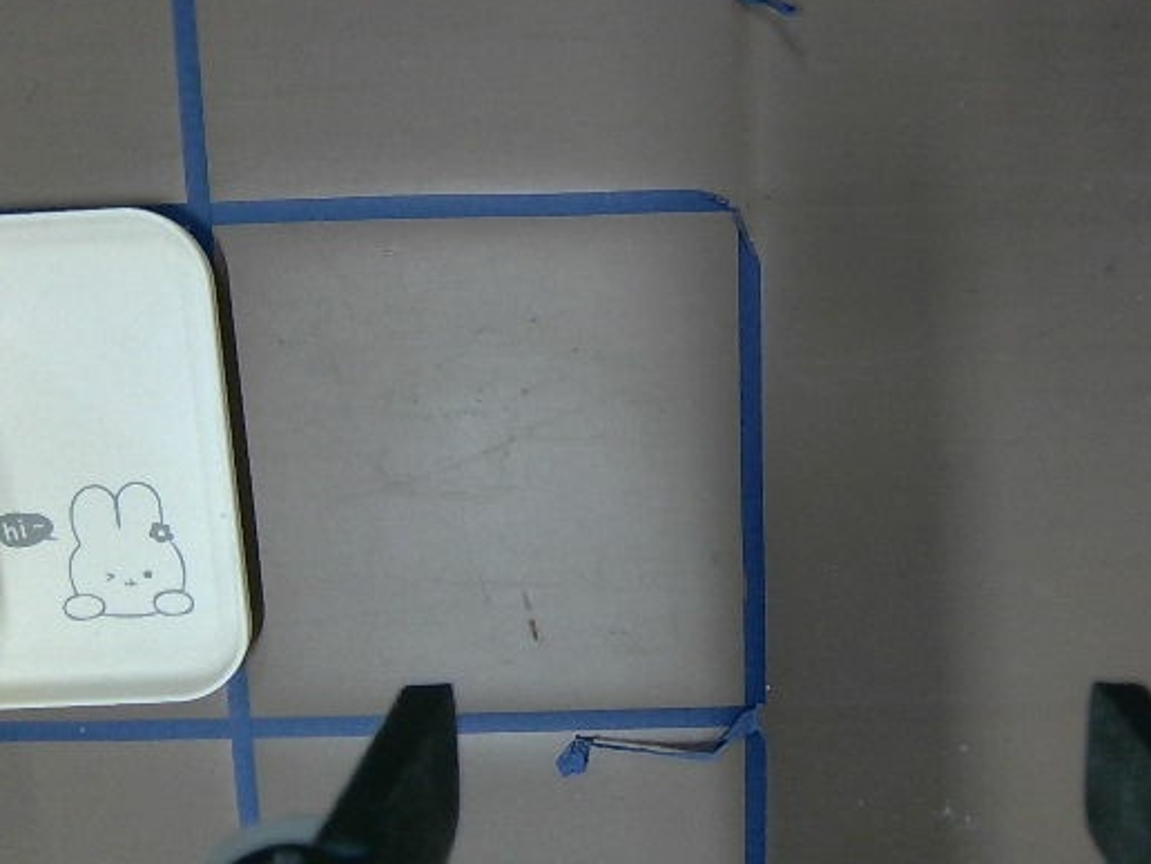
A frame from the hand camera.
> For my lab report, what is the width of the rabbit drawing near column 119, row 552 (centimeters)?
4.7 cm
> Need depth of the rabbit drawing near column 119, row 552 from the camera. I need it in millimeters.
470 mm
